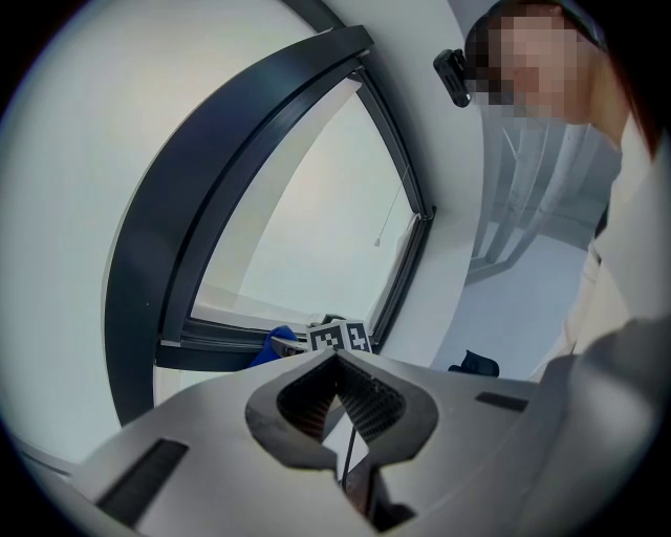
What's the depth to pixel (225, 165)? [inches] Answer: ~6.1in
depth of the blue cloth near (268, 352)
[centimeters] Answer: ~29.3cm
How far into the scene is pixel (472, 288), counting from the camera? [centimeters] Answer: ~120.1cm
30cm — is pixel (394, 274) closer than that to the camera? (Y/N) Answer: N
